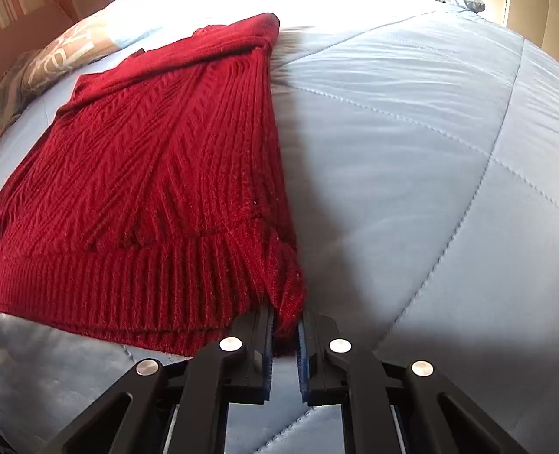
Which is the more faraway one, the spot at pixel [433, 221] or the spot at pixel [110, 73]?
I think the spot at pixel [110, 73].
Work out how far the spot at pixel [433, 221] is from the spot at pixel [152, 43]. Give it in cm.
I'd say 73.6 cm.
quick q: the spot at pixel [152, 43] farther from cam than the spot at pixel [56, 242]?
yes
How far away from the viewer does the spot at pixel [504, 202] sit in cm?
Roughly 12.4 cm.
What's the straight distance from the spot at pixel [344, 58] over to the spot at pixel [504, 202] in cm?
The distance is about 24.3 cm.
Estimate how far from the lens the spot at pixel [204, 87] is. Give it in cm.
The depth is 24.9 cm.
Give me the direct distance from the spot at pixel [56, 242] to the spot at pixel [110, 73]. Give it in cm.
roughly 38.7 cm
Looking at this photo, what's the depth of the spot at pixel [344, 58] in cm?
Around 26.7 cm.
